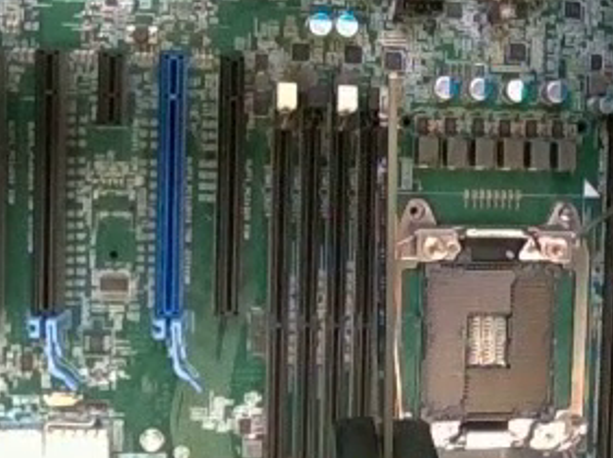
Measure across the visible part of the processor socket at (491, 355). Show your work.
Physical size ≈ 8.1 cm
Edges: (491, 227), (491, 448)
Size in pixels = 448 − 227 = 221 px
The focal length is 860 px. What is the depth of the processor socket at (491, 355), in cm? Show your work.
Distance = focal length × physical size / size in pixels = 860 × 8.1 / 221 = 31.5 cm
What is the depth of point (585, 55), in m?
0.32
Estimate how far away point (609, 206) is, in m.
0.32
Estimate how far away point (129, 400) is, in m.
0.30
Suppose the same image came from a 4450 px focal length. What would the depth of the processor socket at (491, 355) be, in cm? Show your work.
Distance = focal length × physical size / size in pixels = 4450 × 8.1 / 221 = 163.1 cm
